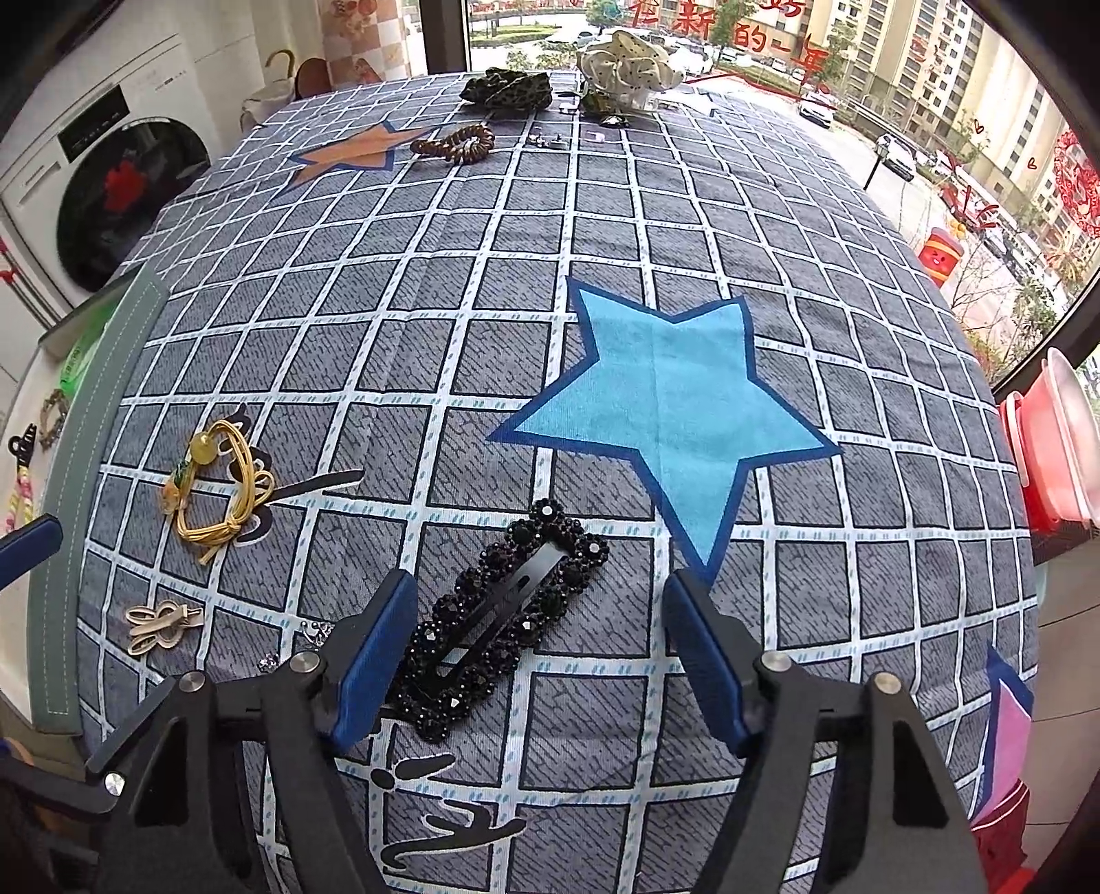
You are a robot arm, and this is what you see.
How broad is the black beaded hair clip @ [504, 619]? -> 2.7 cm
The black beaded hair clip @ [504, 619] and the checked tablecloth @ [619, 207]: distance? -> 22.1 cm
